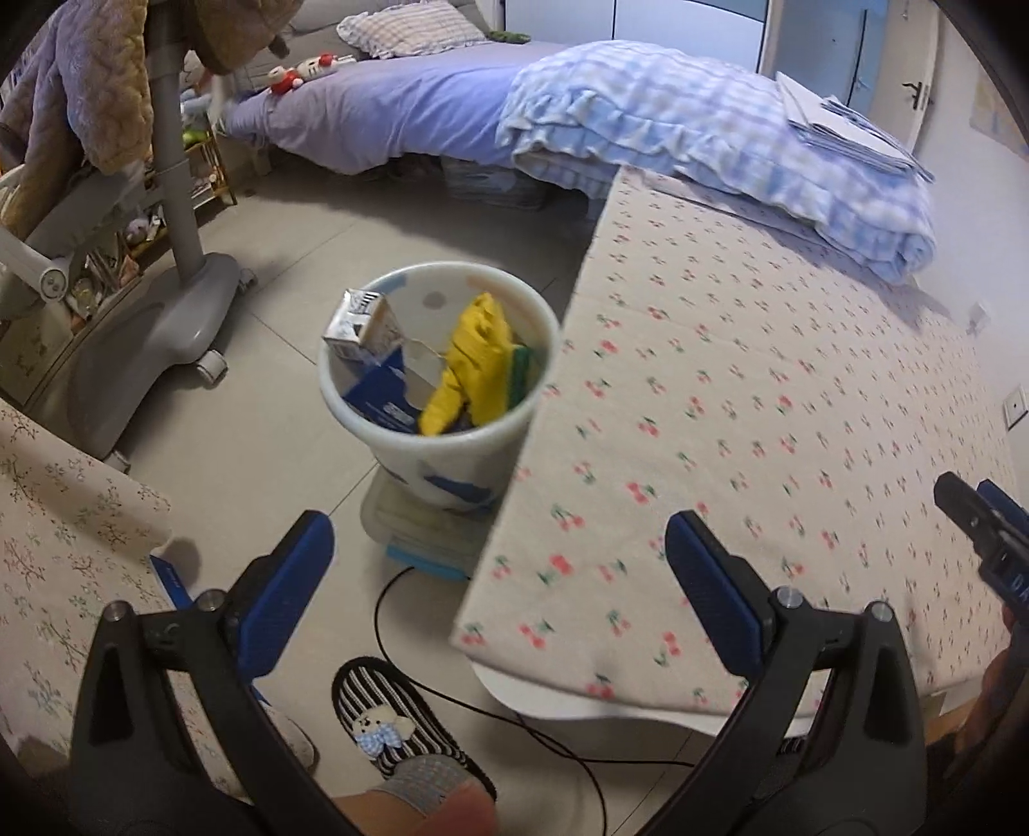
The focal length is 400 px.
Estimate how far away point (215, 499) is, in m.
0.52
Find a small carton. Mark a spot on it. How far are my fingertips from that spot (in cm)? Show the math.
Where the fingertips would meet: at (498, 508), depth ≈ 13.1 cm
Small carton: at (362, 332), depth ≈ 27.0 cm
Ahead = object depth - fingertip depth = 27.0 - 13.1 = 13.9 cm
Right of the fingertips ≈ -9.8 cm
Down from the fingertips ≈ -8.7 cm
Straight-line distance = √(ahead² + right² + down²) = √(13.9² + (-9.8)² + (-8.7)²) = 19.1 cm
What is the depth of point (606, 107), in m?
0.43
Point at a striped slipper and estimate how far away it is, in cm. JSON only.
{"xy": [380, 709], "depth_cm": 32.1}
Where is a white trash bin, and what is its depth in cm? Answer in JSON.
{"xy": [462, 471], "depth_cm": 29.6}
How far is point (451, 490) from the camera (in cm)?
33.5
